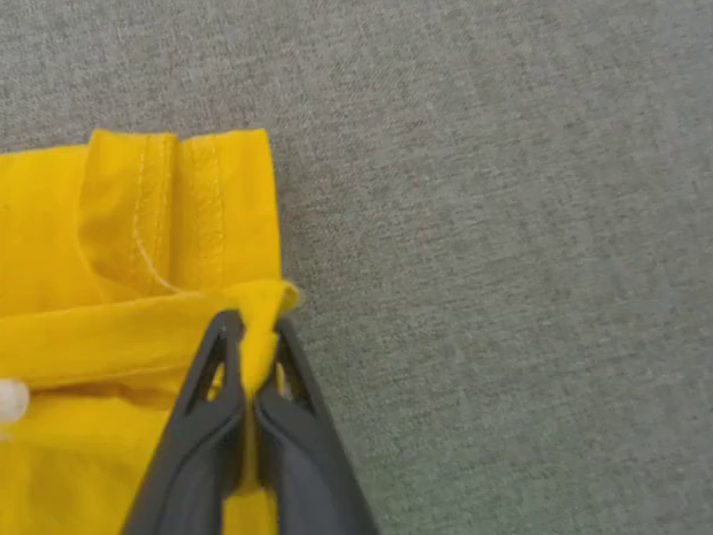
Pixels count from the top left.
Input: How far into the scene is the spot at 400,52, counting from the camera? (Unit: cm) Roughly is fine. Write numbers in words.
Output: fifteen centimetres
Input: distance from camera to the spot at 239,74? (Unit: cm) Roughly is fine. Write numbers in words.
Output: fourteen centimetres
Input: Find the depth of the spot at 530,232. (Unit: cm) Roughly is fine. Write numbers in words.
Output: fourteen centimetres
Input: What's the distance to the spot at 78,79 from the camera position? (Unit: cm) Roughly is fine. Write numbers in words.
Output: thirteen centimetres
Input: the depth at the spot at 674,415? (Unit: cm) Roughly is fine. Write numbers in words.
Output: fourteen centimetres
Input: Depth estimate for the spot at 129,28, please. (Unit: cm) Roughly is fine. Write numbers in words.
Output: fourteen centimetres
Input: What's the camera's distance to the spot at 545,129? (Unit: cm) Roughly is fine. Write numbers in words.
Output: fifteen centimetres
